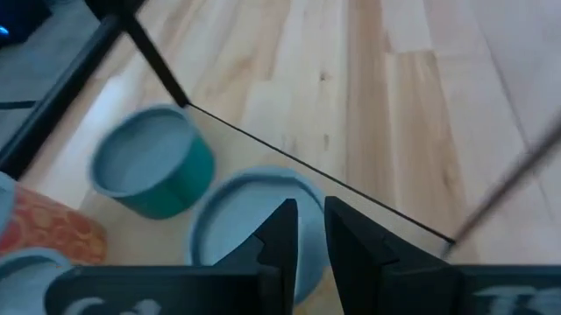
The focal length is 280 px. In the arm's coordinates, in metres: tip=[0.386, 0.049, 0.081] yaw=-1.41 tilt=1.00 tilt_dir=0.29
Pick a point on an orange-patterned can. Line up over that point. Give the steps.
Orange-patterned can: at (41, 223)
Going straight down, the gripper lands at: (315, 230)
Offset right in the picture ≈ -0.128 m
Offset up in the picture ≈ 0.006 m
Picture right, in the arm's axes = (cos(yaw), sin(yaw)) = (cos(-1.41), sin(-1.41)) = (0.160, -0.987)
Picture up, in the arm's axes = (-sin(yaw), cos(yaw)) = (0.987, 0.160)
Move = offset right × picture right + offset up × picture up = -0.128 × (0.160, -0.987) + 0.006 × (0.987, 0.160) = (-0.015, 0.127) m
Goal = tip + move = (0.386, 0.049) + (-0.015, 0.127) = (0.371, 0.176) m
Distance to move = √((-0.015)² + 0.127²) = 0.128 m
Lined up to begin with (within 0.02 m)? 0.128 ≥ 0.02, so no
